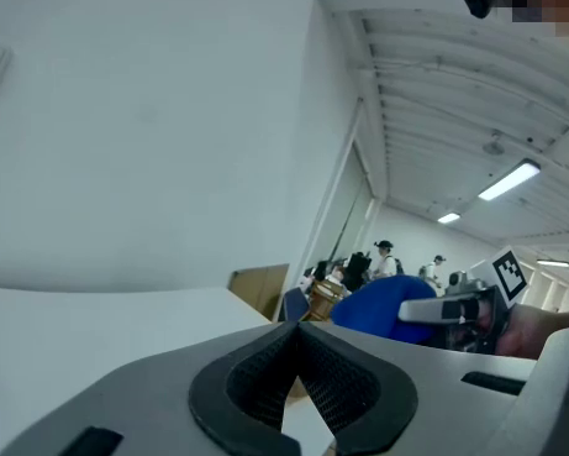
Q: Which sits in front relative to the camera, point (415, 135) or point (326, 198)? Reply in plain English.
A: The nearer one is point (326, 198).
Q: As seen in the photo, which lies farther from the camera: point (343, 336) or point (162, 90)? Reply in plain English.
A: Point (162, 90) is more distant.
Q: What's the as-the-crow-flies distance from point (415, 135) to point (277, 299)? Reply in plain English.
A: The distance is about 248.1 cm.
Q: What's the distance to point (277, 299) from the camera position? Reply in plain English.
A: 148.8 cm from the camera.
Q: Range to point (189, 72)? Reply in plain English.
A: I'd estimate 44.5 cm.
